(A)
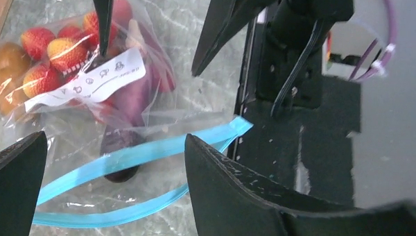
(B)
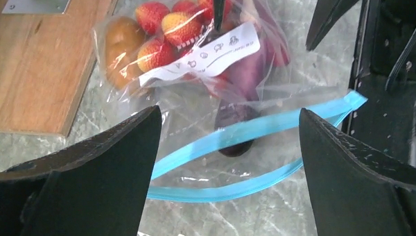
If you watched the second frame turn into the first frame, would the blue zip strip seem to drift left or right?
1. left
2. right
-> 1
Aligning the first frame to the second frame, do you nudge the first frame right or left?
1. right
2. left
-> 1
